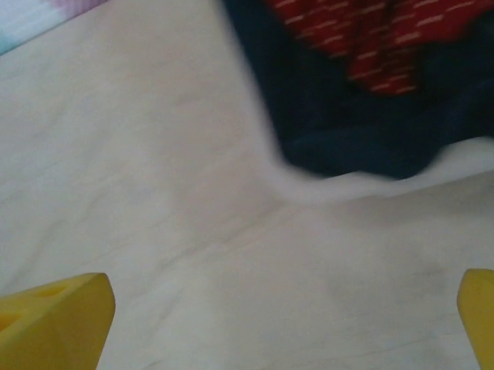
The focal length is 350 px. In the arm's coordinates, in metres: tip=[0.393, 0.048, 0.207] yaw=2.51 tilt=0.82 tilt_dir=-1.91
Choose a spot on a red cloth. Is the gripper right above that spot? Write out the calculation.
Red cloth: pixel (364, 3)
Going straight down, the gripper lands at: (358, 279)
Error right in the picture ≈ 0.027 m
Error up in the picture ≈ 0.176 m
Picture right, in the arm's axes = (cos(yaw), sin(yaw)) = (cos(2.51), sin(2.51)) = (-0.807, 0.590)
Picture up, in the arm's axes = (-sin(yaw), cos(yaw)) = (-0.590, -0.807)
Move = error right × picture right + error up × picture up = 0.027 × (-0.807, 0.590) + 0.176 × (-0.590, -0.807) = (-0.126, -0.126) m
Goal = tip + move = (0.393, 0.048) + (-0.126, -0.126) = (0.267, -0.078) m
Length of the move = √((-0.126)² + (-0.126)²) = 0.178 m
Lined up (within 0.02 m)? 0.178 ≥ 0.02, so no
